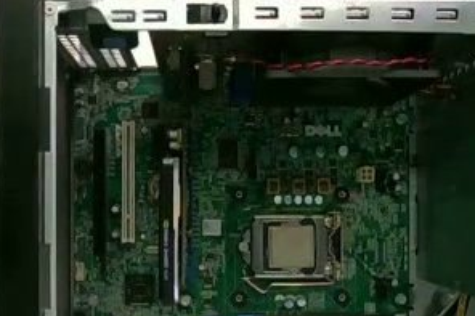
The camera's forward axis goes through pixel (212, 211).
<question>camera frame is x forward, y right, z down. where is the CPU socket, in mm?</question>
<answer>(455, 60, 26)</answer>
